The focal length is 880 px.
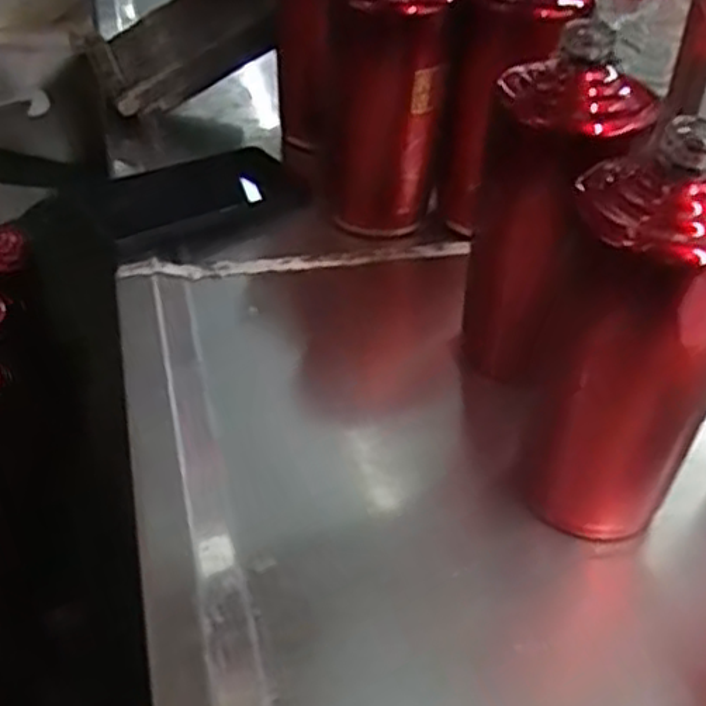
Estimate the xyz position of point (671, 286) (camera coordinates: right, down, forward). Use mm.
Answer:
(128, -27, 349)

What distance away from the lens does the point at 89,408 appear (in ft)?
2.893

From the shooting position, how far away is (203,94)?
2.489ft

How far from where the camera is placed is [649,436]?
401 mm

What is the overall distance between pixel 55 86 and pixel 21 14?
6.33 inches

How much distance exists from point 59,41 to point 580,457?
166.0 cm

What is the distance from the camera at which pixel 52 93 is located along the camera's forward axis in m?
1.735

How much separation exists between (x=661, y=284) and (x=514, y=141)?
140mm

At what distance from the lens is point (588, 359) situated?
1.288 ft

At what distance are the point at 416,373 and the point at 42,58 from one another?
5.092ft

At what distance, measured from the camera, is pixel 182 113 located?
75.3cm

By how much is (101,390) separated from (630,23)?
0.604m

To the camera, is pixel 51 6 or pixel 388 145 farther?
pixel 51 6

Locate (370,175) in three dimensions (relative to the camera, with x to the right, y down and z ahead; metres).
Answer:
(0.013, -0.127, 0.626)

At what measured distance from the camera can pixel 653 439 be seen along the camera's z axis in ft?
1.317

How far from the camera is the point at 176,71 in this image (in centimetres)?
71.0

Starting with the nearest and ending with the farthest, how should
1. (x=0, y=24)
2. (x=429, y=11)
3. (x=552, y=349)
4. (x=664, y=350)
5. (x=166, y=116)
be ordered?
(x=664, y=350) < (x=552, y=349) < (x=429, y=11) < (x=166, y=116) < (x=0, y=24)

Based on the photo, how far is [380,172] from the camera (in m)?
0.608

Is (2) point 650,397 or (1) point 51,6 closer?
(2) point 650,397

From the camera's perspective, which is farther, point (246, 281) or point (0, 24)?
point (0, 24)

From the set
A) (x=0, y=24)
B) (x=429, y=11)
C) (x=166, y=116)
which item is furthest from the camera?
(x=0, y=24)

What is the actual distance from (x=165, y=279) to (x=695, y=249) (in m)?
0.348

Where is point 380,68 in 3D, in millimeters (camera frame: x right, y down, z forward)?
(18, -190, 584)
